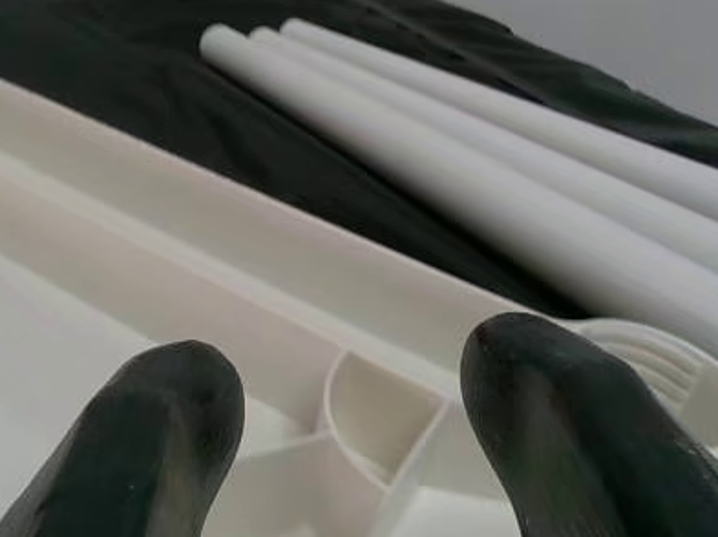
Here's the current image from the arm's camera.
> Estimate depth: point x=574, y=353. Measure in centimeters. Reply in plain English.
Around 8.4 centimeters.
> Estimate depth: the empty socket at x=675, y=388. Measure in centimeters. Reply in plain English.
Around 23.4 centimeters.
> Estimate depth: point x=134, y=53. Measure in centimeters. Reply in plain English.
Around 43.7 centimeters.
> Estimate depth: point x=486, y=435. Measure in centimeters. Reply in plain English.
Around 9.7 centimeters.
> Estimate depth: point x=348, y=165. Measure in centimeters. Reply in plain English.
Around 36.2 centimeters.
